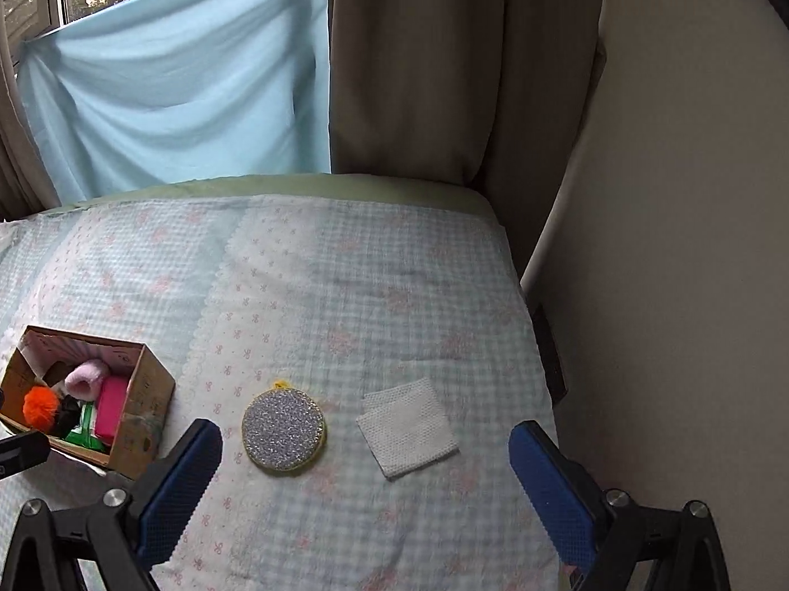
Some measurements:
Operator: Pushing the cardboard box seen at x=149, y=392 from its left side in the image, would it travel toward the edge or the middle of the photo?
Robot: the middle
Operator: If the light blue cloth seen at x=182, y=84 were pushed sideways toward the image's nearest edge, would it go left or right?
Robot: left
